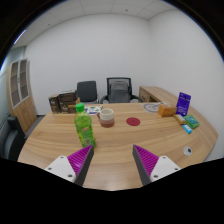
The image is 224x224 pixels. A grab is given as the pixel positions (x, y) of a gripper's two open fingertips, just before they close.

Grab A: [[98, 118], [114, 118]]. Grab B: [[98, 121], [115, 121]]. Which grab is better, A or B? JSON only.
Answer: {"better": "A", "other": "slips"}

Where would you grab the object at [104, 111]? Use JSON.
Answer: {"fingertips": [[98, 117], [114, 116]]}

